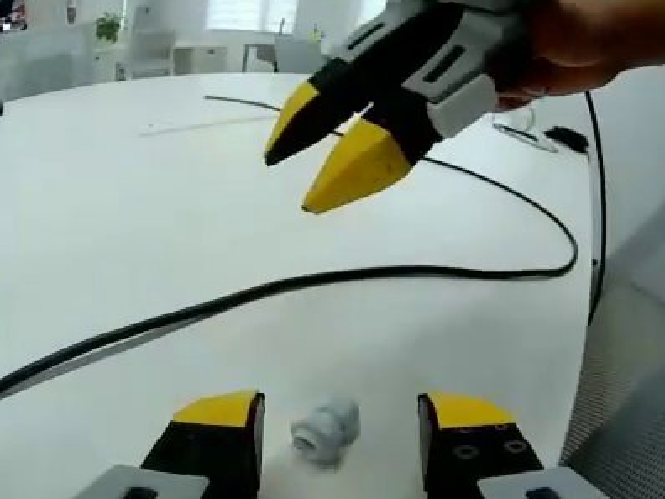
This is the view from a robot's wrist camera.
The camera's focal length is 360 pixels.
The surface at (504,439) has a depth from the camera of 78 mm.
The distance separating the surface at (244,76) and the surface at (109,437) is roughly 1248 mm.
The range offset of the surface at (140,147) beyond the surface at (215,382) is 256 mm.
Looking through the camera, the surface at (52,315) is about 173 mm away.
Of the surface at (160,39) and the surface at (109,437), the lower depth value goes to the surface at (109,437).
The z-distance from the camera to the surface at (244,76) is 1135 mm.
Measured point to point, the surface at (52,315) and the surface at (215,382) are 120 mm apart.
